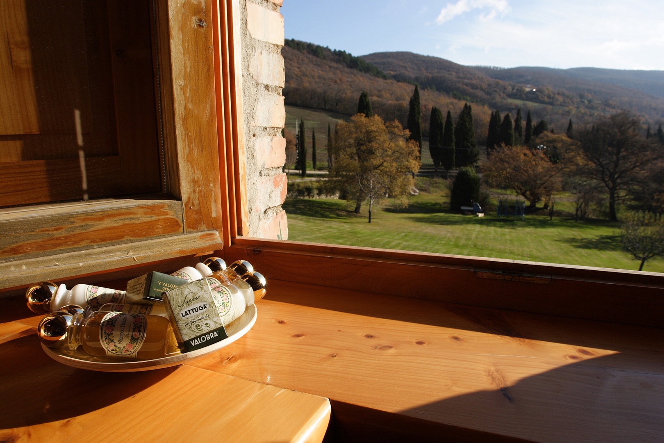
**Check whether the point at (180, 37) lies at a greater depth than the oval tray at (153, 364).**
yes

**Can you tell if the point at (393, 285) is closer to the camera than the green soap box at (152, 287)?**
no

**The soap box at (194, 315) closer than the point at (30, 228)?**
yes

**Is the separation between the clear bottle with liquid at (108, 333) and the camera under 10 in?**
no

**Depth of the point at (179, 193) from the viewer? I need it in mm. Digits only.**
717

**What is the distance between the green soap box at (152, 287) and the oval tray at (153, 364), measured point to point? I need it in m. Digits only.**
0.089

